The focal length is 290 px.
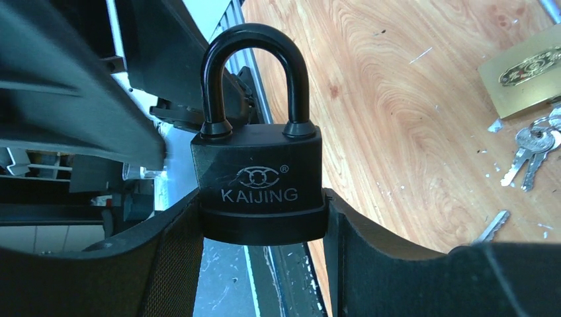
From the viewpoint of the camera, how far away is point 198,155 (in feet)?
0.366

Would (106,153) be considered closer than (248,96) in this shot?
Yes

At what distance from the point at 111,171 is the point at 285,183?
142.25 inches

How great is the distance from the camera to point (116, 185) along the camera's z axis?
3.138m

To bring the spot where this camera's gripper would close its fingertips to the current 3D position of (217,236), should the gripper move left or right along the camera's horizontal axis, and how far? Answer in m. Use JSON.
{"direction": "left", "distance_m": 0.019}

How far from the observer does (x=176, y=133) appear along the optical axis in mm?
799

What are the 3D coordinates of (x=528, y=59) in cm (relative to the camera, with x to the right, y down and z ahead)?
(16.5, -6.4, 18.6)

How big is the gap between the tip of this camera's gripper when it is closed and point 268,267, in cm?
27.6

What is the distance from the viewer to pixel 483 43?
0.222 meters

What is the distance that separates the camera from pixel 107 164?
322.1 centimetres

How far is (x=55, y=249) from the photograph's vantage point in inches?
139.89

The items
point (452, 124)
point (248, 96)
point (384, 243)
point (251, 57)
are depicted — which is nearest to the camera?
point (384, 243)

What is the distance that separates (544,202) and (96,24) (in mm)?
290

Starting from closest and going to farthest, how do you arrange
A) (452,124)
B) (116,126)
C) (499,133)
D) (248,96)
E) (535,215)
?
1. (116,126)
2. (535,215)
3. (499,133)
4. (452,124)
5. (248,96)

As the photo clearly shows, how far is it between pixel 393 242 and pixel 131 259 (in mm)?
66

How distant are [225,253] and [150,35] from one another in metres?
0.418

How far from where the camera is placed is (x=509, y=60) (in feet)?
0.636

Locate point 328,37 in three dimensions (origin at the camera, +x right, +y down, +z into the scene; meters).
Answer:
(0.065, -0.154, 0.365)

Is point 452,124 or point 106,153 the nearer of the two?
point 106,153

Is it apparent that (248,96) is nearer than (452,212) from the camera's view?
No

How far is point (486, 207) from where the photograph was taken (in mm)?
207

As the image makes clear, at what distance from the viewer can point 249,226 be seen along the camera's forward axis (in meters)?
0.113

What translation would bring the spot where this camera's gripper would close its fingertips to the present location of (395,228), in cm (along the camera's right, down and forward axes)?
(11.4, 4.6, 11.0)

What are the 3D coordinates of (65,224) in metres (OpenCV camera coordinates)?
(-2.582, 0.821, 3.431)

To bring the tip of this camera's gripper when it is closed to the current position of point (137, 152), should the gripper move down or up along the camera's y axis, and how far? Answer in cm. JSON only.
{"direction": "up", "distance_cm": 2.1}

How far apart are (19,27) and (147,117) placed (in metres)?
0.047

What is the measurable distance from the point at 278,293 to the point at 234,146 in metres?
0.320
